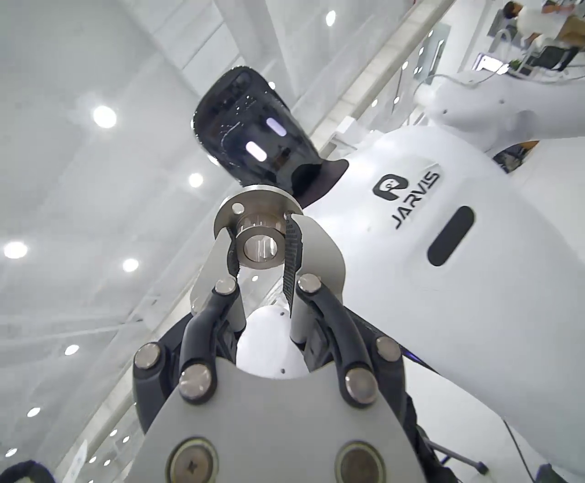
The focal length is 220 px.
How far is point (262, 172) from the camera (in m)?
0.36
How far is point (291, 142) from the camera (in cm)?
36.0
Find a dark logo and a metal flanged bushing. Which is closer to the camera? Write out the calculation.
Dark logo: at (390, 183), depth ≈ 23.0 cm
Metal flanged bushing: at (252, 215), depth ≈ 13.0 cm
Compare the depths: 13.0 < 23.0
Closer to the camera: metal flanged bushing
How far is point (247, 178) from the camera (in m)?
0.38
